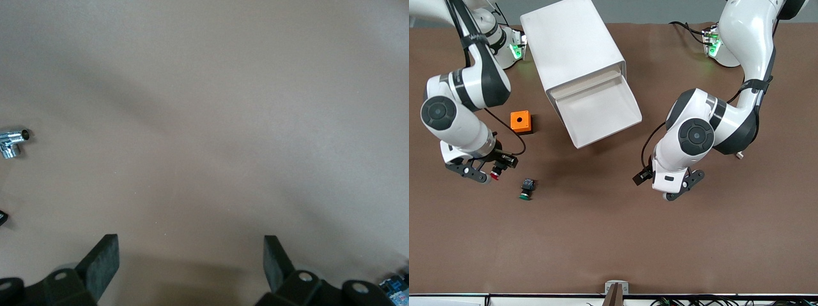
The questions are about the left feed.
**Question:** Guess how far the small chrome fitting at pixel (12,142) is from the lens. Round it. Say it as you would aloud.
**Answer:** thirty-three centimetres

**Question:** Shift needed to aim at the small chrome fitting at pixel (12,142), excluding any forward motion? Round it. Say it as you would aloud.
**Answer:** twenty-five centimetres to the left and seven centimetres up

